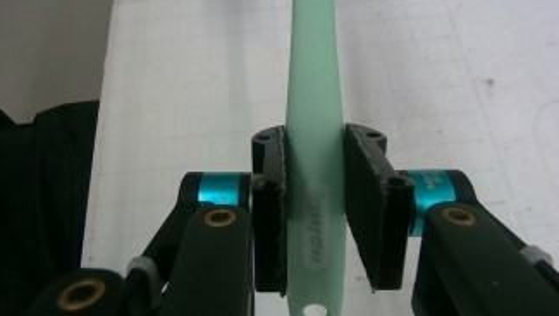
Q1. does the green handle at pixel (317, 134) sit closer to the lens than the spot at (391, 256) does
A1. no

